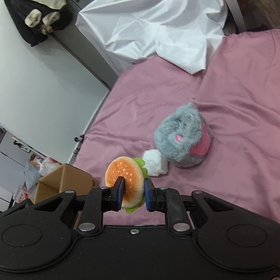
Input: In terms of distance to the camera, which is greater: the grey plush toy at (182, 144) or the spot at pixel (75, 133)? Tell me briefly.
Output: I think the spot at pixel (75, 133).
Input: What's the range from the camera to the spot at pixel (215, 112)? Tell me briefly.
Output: The spot at pixel (215, 112) sits about 0.252 meters away.
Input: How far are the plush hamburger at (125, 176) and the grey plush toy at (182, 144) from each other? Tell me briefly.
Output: About 0.087 meters apart.
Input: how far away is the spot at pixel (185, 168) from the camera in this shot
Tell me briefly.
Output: 0.234 meters or so.
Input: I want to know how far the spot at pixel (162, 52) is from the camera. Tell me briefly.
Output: Roughly 0.453 meters from the viewpoint.
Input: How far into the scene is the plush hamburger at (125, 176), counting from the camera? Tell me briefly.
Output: I'd estimate 0.139 meters.
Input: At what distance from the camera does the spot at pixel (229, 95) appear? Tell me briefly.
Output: About 0.245 meters.
